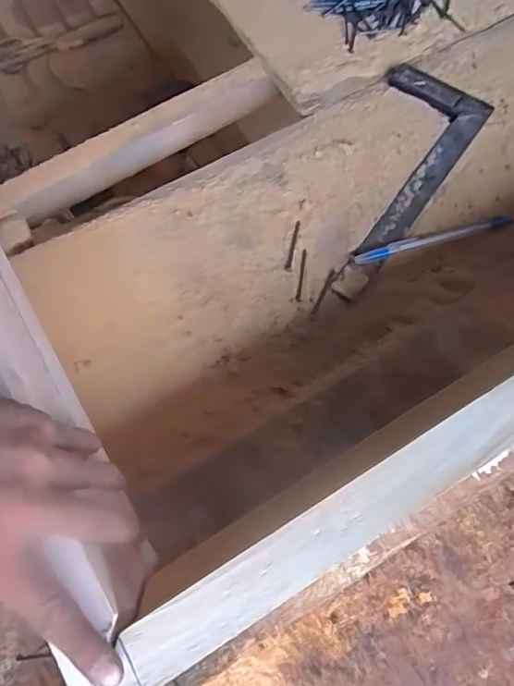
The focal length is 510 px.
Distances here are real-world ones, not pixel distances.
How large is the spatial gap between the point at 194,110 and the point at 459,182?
10.75 inches

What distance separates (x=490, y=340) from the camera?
390 mm

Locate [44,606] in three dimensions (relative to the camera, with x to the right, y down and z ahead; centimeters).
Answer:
(-9.7, 12.1, 23.6)

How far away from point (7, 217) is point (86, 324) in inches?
5.97

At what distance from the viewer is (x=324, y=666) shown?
1056mm

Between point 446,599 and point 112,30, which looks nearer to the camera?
point 112,30

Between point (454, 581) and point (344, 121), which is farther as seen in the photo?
point (454, 581)

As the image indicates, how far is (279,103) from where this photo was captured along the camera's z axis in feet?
1.932

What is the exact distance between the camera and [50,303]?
43.1cm

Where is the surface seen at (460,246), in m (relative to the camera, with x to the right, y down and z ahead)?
(0.181, -0.086, 0.457)

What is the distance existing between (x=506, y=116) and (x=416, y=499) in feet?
1.376

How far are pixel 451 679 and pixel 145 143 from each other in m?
1.154

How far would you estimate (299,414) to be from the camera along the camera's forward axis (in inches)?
14.85

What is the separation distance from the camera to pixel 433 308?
44.0cm

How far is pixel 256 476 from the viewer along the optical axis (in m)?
0.363

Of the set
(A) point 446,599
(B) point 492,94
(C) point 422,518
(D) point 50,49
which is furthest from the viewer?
(A) point 446,599

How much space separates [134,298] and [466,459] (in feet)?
0.948

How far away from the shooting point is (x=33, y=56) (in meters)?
0.968

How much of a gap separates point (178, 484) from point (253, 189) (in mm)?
272

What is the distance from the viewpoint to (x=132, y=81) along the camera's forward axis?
0.972 meters

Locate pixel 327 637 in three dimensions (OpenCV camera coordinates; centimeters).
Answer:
(14.7, 61.0, 106.7)

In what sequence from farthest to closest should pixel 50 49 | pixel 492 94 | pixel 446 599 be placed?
pixel 446 599
pixel 50 49
pixel 492 94

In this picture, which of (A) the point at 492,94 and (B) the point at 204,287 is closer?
(B) the point at 204,287
